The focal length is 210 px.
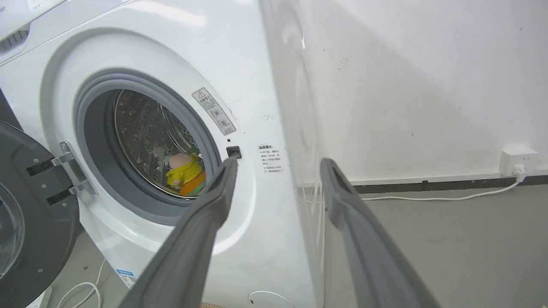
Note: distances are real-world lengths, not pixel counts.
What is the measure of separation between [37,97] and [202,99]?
367mm

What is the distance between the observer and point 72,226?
47.2 centimetres

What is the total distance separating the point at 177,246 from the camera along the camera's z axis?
0.066m

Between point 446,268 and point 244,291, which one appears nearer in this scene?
point 244,291

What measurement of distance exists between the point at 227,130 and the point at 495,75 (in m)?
0.853

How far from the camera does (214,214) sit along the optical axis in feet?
0.276

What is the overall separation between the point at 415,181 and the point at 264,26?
84.5cm

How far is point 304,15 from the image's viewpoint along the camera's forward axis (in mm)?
669

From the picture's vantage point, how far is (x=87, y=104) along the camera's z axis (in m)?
0.392

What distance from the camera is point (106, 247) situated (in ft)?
1.884

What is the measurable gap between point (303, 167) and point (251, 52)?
0.227 metres

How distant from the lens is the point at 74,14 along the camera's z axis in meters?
0.303

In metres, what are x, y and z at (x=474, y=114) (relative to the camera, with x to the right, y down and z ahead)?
(0.682, -0.124, 0.684)

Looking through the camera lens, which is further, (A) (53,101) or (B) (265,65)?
(A) (53,101)

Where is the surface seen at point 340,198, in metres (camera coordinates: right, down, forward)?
(0.029, 0.020, 0.089)

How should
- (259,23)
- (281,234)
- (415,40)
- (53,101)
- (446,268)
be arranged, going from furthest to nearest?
(415,40) → (446,268) → (53,101) → (281,234) → (259,23)

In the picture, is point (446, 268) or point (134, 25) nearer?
point (134, 25)

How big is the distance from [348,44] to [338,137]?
32.8 centimetres

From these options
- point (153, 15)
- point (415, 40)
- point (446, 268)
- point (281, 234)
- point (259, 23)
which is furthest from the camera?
point (415, 40)

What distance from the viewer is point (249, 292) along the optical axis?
49.3 cm

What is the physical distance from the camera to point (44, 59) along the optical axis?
0.355 metres

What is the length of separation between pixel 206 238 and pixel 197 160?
2.215 ft

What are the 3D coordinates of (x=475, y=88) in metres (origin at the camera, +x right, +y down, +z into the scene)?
(0.658, -0.204, 0.653)
